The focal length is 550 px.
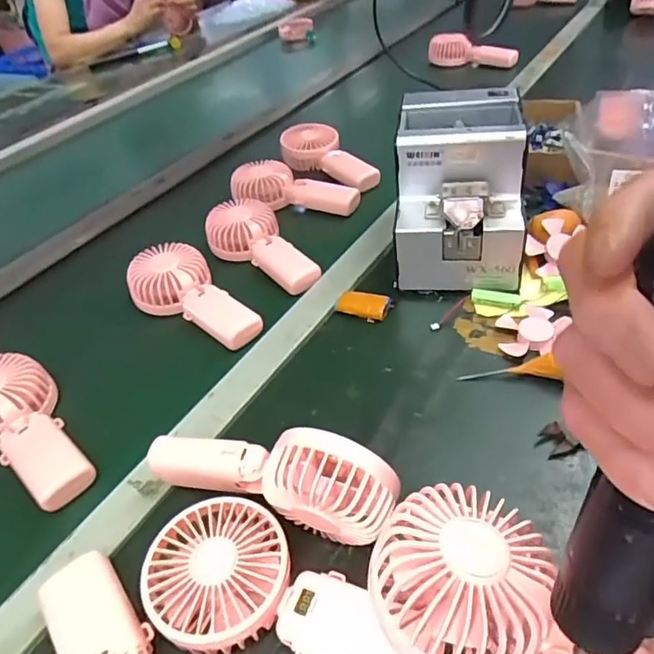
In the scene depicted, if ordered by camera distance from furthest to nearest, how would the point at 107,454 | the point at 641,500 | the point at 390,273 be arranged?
1. the point at 390,273
2. the point at 107,454
3. the point at 641,500

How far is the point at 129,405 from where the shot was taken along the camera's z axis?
573 mm

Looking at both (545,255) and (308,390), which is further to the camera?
(545,255)

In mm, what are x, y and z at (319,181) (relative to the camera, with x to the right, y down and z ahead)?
(-10, -198, 744)

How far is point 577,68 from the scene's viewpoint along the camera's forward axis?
93.0 cm

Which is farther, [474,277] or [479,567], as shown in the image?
[474,277]

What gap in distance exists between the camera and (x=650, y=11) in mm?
1055

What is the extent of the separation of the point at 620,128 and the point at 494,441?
44.1 cm

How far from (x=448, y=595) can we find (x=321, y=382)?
264 millimetres

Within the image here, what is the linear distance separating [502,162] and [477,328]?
161mm

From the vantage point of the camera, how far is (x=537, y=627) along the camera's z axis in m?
0.241

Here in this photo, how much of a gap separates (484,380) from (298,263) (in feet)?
0.809

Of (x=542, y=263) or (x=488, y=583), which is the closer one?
(x=488, y=583)

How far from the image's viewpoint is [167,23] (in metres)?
1.436

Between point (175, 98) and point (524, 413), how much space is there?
1286mm

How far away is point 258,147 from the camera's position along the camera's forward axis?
3.047 ft

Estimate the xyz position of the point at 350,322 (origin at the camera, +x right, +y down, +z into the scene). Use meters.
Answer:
(0.024, -0.005, 0.557)

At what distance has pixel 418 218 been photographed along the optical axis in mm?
535

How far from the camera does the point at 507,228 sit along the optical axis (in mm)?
508

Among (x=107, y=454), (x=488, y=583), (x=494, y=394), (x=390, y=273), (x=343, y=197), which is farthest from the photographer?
(x=343, y=197)

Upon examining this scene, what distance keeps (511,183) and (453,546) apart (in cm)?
38.3

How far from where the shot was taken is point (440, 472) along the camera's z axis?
1.371 ft

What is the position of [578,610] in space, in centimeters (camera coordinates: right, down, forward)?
(9.2, 10.3, 19.8)
